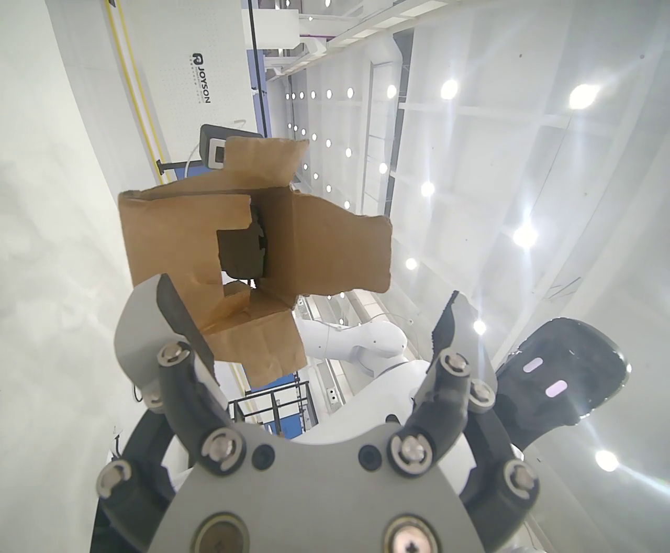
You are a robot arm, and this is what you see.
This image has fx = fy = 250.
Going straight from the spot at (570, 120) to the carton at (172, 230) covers 4.55 metres.
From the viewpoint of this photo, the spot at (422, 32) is 3.98 metres away.
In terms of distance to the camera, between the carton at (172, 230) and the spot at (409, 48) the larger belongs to the spot at (409, 48).
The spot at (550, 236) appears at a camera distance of 3.30 metres.
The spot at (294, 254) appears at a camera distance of 0.15 metres.
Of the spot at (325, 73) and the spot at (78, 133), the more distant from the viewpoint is the spot at (325, 73).
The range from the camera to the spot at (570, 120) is 2.77 metres.
